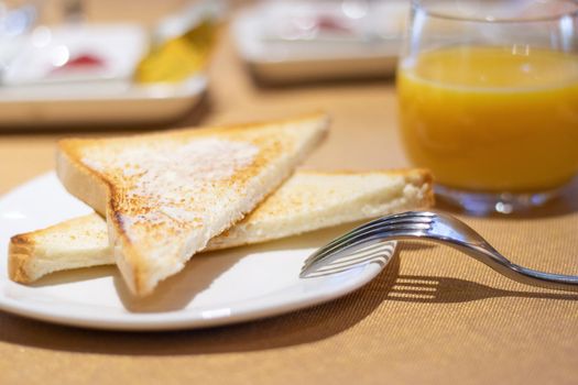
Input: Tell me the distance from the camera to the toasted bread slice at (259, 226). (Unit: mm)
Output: 392 mm
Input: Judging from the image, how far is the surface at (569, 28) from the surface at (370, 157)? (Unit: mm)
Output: 113 mm
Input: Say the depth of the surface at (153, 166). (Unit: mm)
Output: 418 mm
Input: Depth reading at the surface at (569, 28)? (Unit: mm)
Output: 441 mm
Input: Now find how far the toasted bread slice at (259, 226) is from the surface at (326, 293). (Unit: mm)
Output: 51 mm
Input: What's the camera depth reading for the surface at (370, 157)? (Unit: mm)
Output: 517 mm
